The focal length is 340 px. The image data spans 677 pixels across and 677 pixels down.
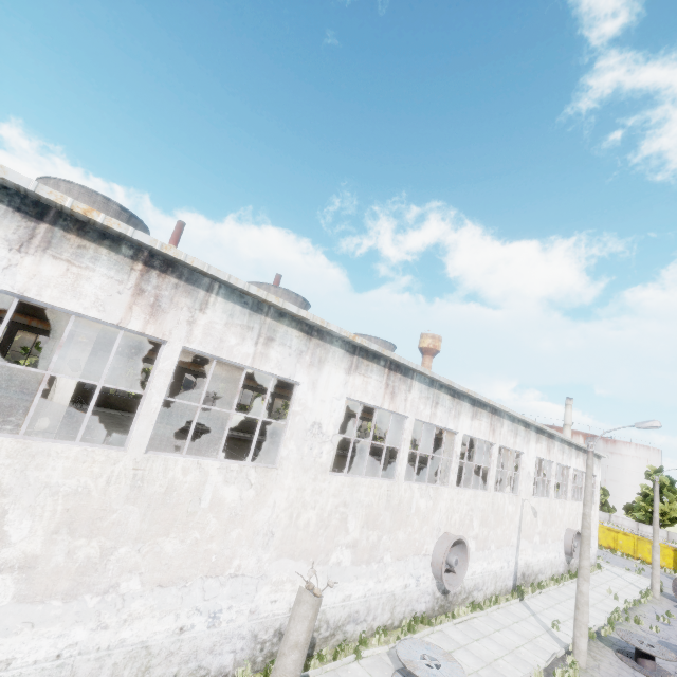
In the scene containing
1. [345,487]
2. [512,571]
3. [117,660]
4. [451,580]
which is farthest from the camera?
[512,571]

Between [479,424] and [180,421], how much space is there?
2073cm

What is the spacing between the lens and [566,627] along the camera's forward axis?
55.4ft

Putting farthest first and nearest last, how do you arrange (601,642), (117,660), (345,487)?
1. (601,642)
2. (345,487)
3. (117,660)

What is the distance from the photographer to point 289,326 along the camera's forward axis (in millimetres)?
10445

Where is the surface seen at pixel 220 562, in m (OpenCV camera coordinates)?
(-3.09, 5.86, 8.86)

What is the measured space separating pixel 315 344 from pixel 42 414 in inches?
298

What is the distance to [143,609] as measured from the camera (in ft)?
25.2

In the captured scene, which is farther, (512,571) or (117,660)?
(512,571)

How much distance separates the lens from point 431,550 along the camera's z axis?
1484 cm

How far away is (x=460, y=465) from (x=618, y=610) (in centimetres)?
2802

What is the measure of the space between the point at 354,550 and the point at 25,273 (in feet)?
40.1

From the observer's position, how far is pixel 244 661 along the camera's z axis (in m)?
9.14

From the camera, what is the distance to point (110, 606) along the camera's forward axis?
7.30 meters

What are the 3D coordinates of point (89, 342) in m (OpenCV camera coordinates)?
(-7.02, 0.10, 9.54)

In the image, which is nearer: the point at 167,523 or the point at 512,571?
the point at 167,523

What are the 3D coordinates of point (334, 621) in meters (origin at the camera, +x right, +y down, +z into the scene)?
(-0.12, 9.40, 11.25)

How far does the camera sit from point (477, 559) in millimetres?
17391

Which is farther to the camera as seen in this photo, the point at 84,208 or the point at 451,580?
the point at 451,580

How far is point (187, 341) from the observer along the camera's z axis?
27.9 ft

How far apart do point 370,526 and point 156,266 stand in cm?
1118

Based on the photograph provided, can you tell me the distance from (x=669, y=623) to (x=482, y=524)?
15.4 meters

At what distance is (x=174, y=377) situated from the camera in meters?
25.2
